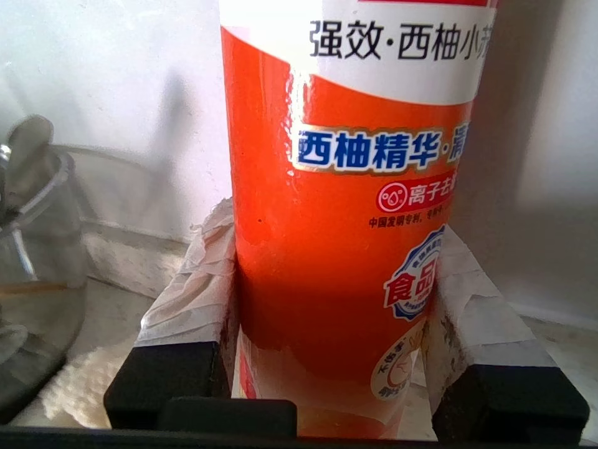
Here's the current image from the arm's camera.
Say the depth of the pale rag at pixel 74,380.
19.0cm.
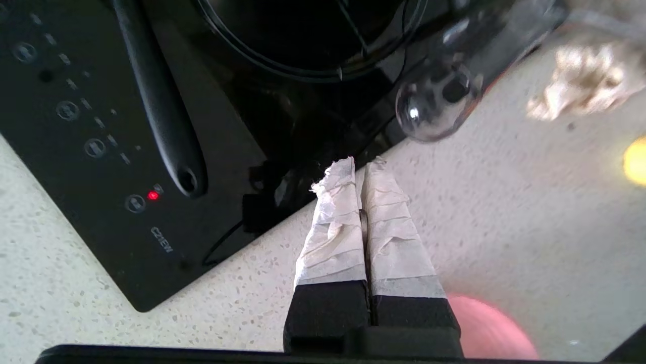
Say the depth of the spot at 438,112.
16.1cm.
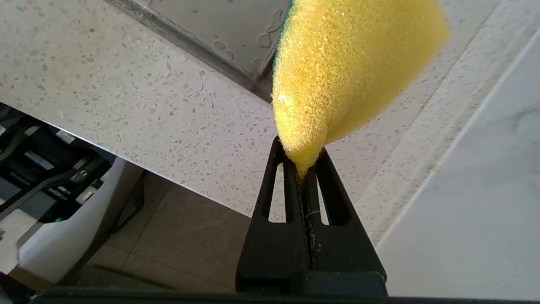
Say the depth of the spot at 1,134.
74.6cm.
